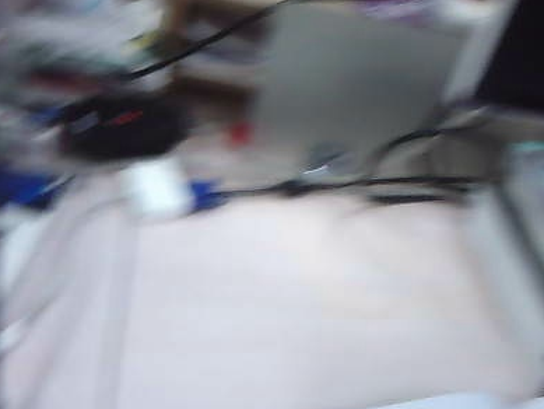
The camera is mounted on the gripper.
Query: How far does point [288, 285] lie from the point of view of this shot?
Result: The camera is 51.3 cm from point [288, 285].
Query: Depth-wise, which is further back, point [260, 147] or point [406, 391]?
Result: I'd go with point [260, 147].
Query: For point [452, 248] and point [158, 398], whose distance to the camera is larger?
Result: That's point [452, 248].
